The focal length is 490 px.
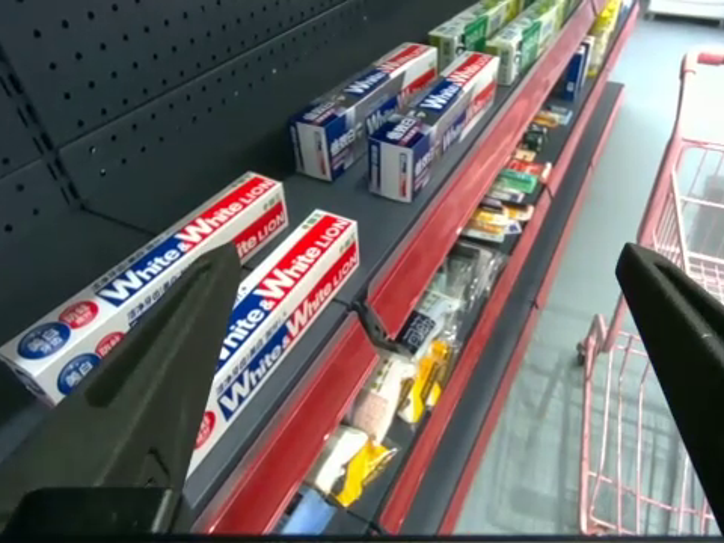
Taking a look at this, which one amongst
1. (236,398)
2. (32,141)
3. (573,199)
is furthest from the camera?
(573,199)

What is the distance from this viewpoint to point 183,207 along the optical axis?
480 mm

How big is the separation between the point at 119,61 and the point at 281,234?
0.807 ft

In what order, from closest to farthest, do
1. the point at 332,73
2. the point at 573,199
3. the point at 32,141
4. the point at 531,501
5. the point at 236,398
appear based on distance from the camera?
the point at 236,398
the point at 32,141
the point at 332,73
the point at 531,501
the point at 573,199

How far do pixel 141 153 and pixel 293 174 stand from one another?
0.547ft

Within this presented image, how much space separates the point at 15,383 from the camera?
0.34 m

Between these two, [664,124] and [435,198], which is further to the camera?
[664,124]

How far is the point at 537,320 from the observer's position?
4.644ft

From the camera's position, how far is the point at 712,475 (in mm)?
87

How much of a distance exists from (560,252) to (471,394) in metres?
0.61

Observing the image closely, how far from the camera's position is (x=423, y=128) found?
42.9cm

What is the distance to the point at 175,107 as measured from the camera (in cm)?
55.8

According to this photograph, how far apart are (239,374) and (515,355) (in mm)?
1111

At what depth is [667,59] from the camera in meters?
2.84

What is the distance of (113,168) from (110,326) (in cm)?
25.8

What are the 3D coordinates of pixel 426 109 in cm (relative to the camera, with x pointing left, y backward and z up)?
(-6.0, -45.5, 14.7)

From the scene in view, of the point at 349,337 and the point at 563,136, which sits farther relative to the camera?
the point at 563,136

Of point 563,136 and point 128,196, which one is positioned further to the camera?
point 563,136

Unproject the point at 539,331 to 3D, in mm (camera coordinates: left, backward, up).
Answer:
(-538, -1476, -181)

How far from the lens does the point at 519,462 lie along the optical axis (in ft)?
3.95

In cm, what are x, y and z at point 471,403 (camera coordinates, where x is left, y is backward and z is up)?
(-26.6, -118.4, -31.8)

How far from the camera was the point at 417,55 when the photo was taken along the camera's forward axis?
1.859ft

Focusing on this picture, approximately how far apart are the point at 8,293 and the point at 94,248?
6.9 cm
